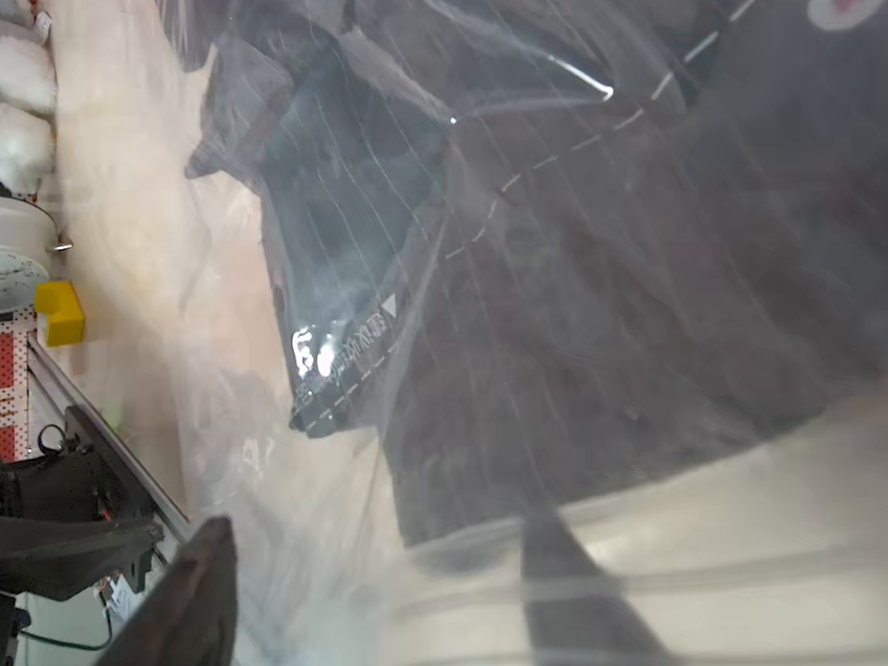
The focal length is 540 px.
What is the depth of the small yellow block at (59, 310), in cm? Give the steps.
True span ≈ 6.0 cm
Edge pixels: (52, 281), (67, 344)
Span in the image = √((67 − 52)² + (344 − 281)²) = 65 px
Depth = focal length × true span / span in the image = 540 × 6.0 / 65 = 49.8 cm
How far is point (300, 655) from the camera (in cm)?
25.6
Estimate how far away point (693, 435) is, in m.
0.126
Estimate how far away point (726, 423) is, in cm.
12.2
